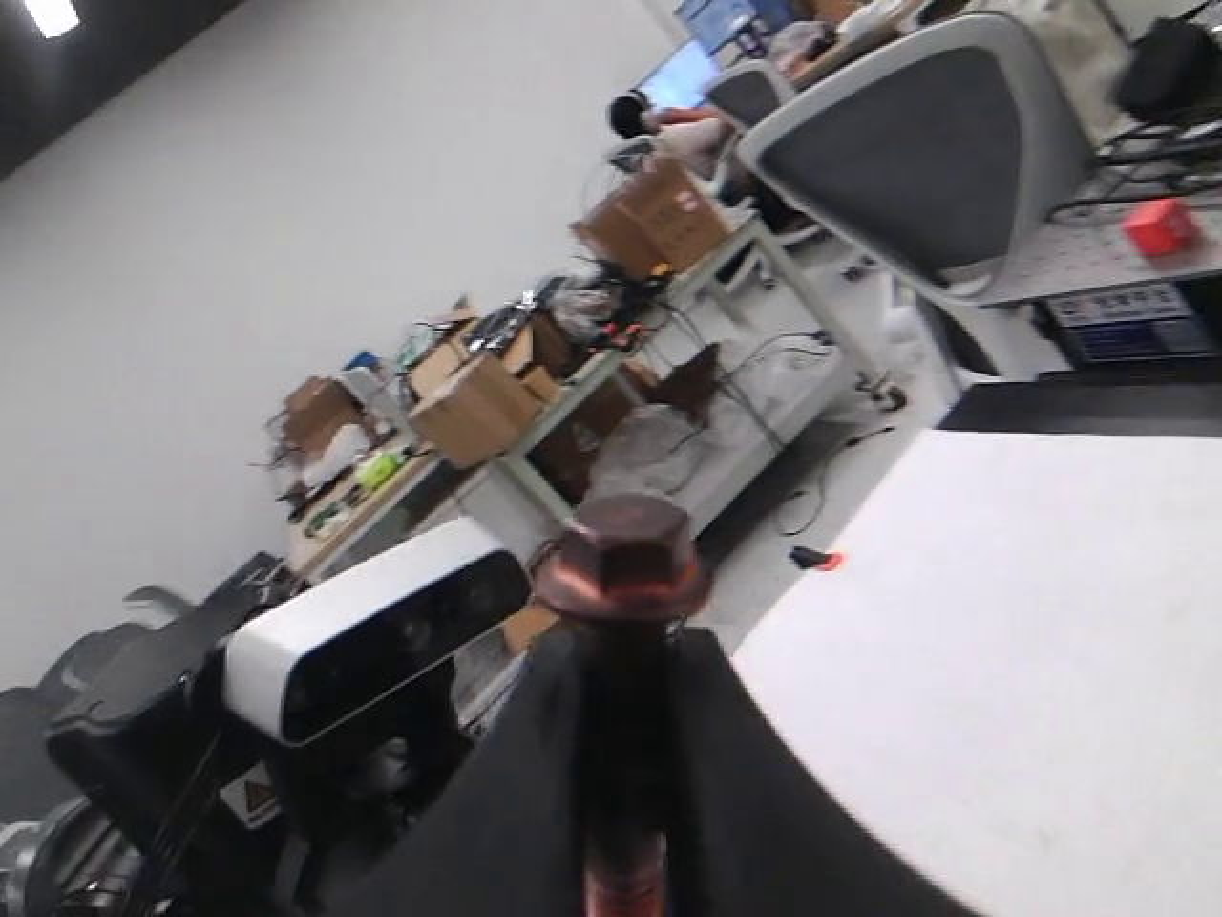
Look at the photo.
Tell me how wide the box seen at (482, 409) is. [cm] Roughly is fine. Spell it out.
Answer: twenty-five centimetres
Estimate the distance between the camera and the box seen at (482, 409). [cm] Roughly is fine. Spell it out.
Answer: two hundred eight centimetres
